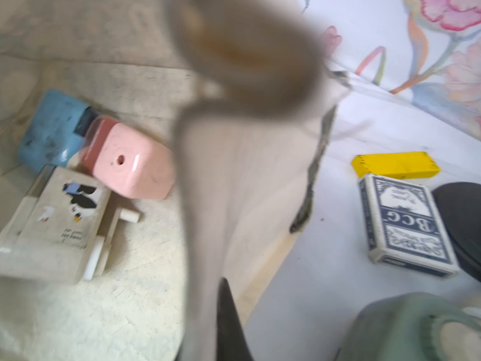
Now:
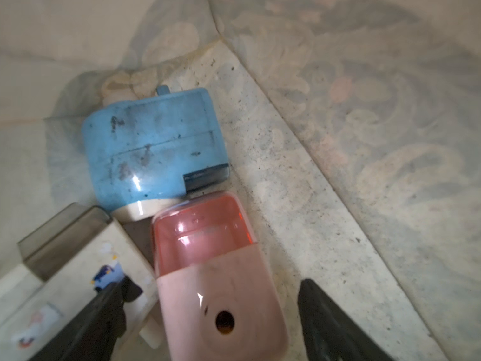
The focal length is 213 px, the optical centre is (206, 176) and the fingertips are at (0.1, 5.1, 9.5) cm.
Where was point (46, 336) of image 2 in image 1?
[53, 216]
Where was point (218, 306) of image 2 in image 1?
[115, 156]
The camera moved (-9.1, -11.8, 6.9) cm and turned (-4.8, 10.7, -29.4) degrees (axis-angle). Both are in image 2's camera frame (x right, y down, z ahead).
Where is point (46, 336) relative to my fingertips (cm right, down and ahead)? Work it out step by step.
Same point in image 1: (53, 216)
Lens distortion: small
With the camera's turn undone = (53, 216) rotated by (4.8, -10.7, 29.4) degrees = (-12, 98)
Disparity in y = 98 − 336 = -238 px
Pixels from centre = 98 − 176 = -78 px
Depth = (focal length × move down − pixels from centre × move ahead) / disparity = (213 × (-11.8) − (-78) × 6.9) / (-238) = (-2513.4 − (-538.2)) / (-238) = -1975.2 / (-238) = 8.3 cm
Right of the camera ≈ -6.2 cm
Down from the camera ≈ 5.8 cm
Offset = (right, down, depth) − fingertips = (-6.2, 5.8, 8.3) − (0.1, 5.1, 9.5) = (-6.3, 0.7, -1.2) cm
Between the fingers? no
